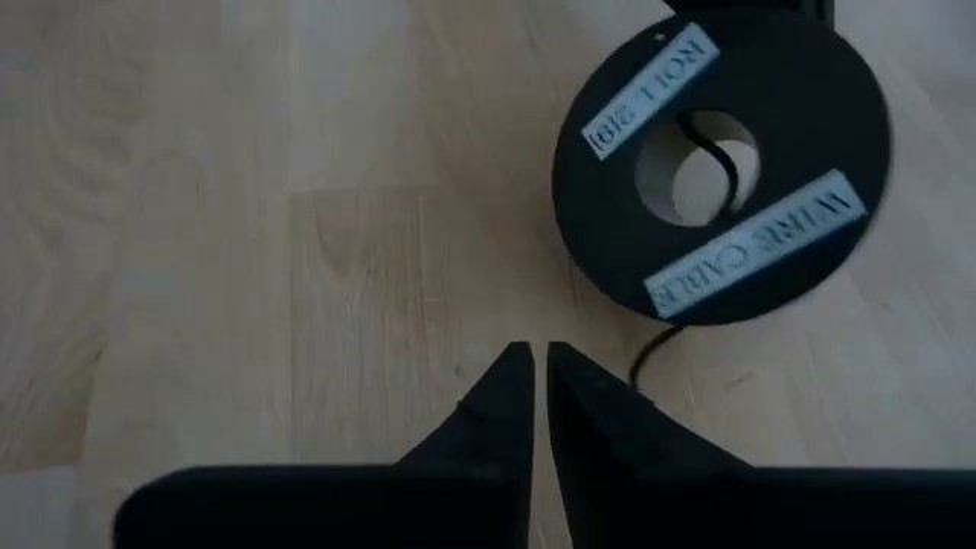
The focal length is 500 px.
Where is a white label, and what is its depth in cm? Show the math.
Position in the image: (821, 208)
Edge pixels: (741, 224), (765, 266)
Size in pixels = sqrt((765 - 741)**2 + (266 - 224)**2) = 48 px
True size ~ 1.0 cm
Distance = focal length * true size / size in pixels = 500 * 1.0 / 48 = 10.4 cm
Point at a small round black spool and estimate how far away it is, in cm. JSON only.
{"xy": [787, 78], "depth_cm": 10.5}
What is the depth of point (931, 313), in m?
0.158
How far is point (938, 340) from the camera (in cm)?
15.4
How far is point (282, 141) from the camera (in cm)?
15.0
